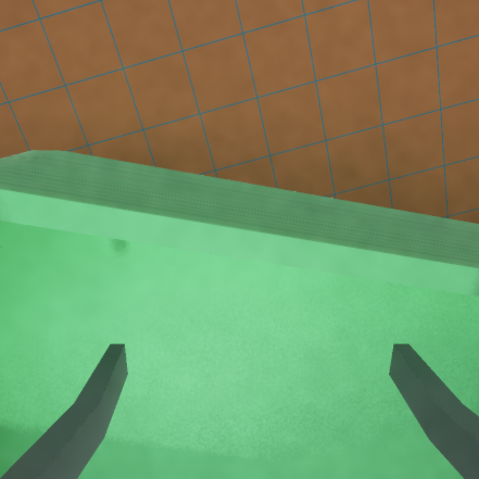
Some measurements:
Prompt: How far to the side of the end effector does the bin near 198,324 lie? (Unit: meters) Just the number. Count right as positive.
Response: -0.022

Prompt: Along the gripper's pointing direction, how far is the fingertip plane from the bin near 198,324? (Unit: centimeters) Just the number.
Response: 2.4

